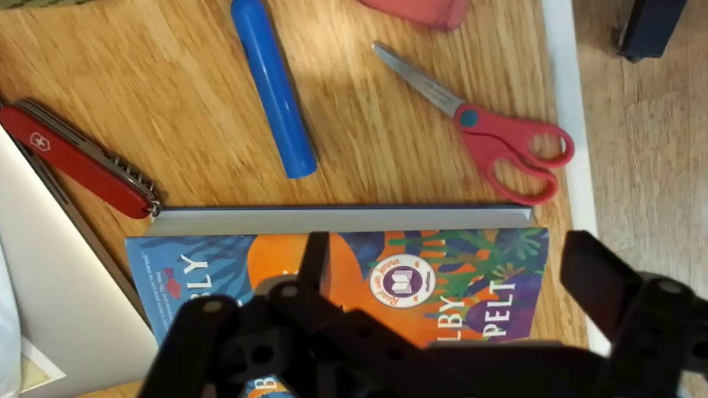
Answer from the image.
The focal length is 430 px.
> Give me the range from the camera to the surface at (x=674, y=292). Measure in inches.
4.3
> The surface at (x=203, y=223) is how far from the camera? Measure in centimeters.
25.3
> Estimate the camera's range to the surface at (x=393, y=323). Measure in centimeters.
25.8
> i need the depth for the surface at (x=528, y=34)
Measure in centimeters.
22.0
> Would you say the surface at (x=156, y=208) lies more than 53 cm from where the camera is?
no
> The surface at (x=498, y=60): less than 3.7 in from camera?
no
